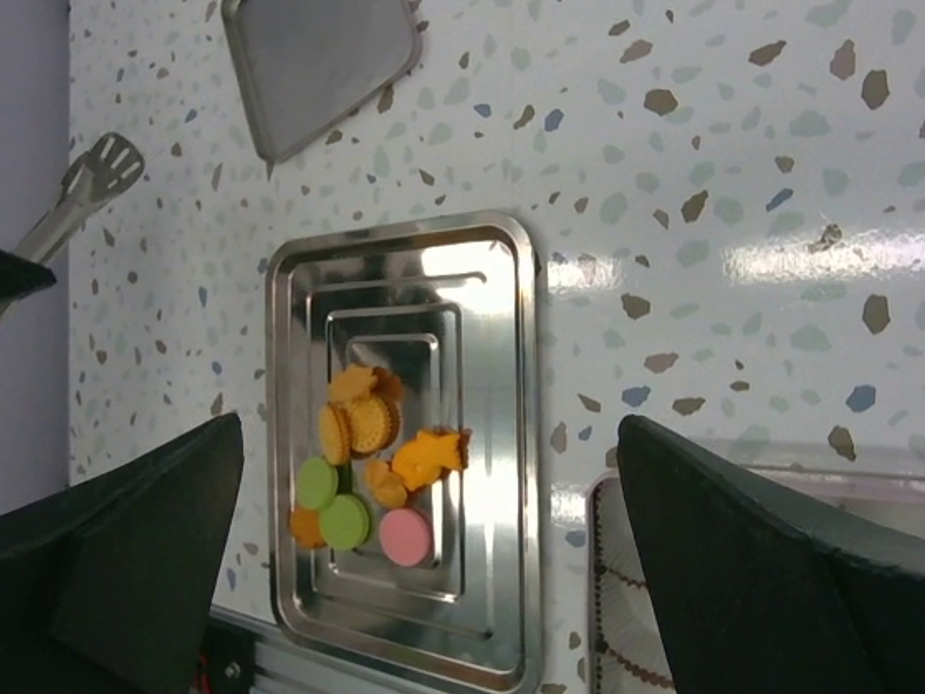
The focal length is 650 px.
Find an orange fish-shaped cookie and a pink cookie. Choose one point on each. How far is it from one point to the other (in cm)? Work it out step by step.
Orange fish-shaped cookie: pixel (424, 457), depth ≈ 47.6 cm
Pink cookie: pixel (406, 532), depth ≈ 49.6 cm
Offset in the image plane ≈ 6.2 cm
Depth offset = 49.6 - 47.6 = 2.0 cm
Distance = sqrt(offset in the image plane^2 + depth offset^2) = sqrt(6.2^2 + 2.0^2) = 6.5 cm
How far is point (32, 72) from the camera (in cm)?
80.2
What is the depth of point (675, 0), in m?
0.395
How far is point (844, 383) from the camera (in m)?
0.348
